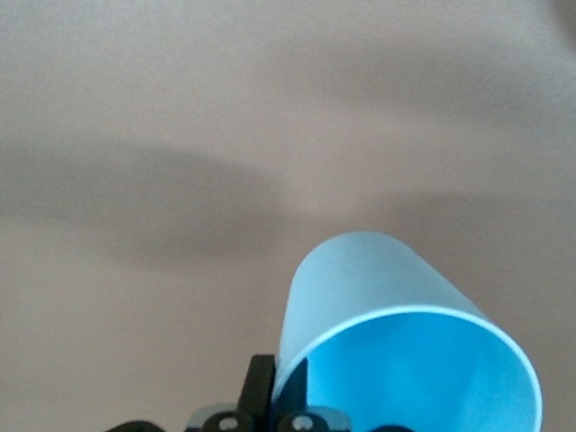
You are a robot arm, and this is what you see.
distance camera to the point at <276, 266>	32 cm.
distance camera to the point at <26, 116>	29 cm.
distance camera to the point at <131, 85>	28 cm.
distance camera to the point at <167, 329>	34 cm.
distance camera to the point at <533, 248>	31 cm.
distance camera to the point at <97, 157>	30 cm.
